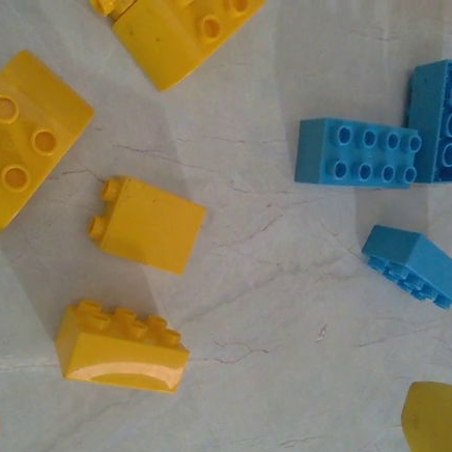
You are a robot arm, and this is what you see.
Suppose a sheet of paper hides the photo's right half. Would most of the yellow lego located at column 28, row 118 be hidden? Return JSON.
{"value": "no"}
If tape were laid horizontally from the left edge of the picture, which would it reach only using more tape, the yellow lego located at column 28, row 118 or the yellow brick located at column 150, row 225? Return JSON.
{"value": "the yellow brick"}
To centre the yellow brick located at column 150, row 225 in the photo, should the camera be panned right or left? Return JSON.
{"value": "left"}
